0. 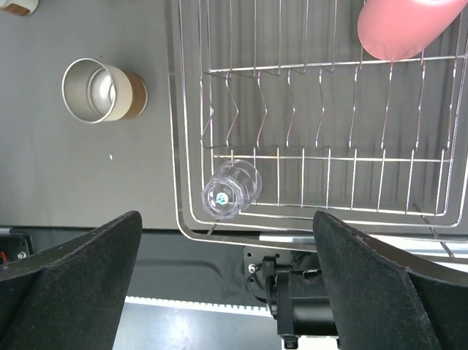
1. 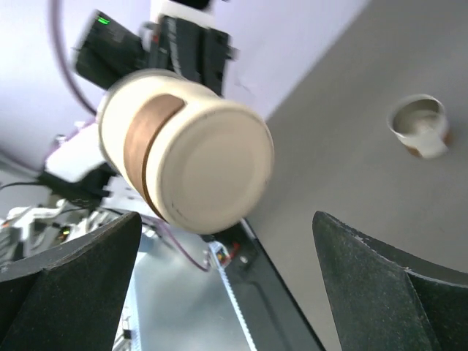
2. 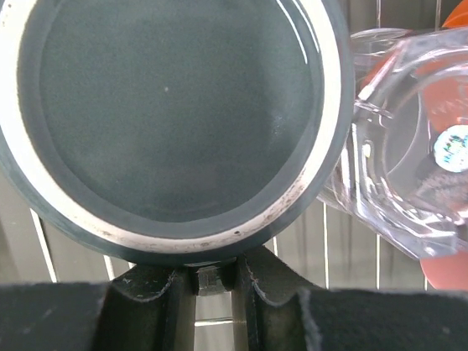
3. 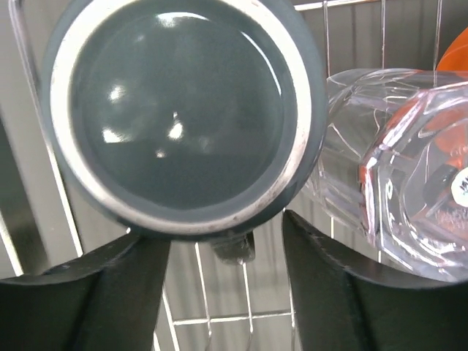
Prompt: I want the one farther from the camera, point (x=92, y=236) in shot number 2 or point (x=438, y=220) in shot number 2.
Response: Point (x=438, y=220) in shot number 2.

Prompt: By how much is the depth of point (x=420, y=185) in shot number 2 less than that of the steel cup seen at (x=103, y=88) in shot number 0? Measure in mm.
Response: 302 millimeters.

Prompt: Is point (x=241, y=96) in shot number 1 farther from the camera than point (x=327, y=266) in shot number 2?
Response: Yes.

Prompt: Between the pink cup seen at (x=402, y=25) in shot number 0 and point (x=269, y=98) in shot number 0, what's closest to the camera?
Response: The pink cup seen at (x=402, y=25) in shot number 0.

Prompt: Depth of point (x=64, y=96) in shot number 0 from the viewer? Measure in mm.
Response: 354 millimeters.

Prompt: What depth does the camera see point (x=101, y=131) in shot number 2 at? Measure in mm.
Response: 72 millimeters.

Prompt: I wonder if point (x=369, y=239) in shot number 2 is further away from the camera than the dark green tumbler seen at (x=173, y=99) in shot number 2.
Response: Yes.

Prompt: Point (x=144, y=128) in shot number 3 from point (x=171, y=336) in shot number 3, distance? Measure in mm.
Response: 224 millimeters.

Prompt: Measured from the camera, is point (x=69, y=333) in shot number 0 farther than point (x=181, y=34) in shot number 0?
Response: No.

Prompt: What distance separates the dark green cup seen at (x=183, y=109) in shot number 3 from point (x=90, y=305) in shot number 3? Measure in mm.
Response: 53 millimeters.

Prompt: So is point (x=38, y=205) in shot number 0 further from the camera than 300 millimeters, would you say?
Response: Yes.

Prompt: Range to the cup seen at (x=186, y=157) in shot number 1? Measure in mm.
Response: 125 millimeters.

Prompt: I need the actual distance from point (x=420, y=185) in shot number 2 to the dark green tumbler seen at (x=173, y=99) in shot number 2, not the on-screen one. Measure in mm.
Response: 73 millimeters.

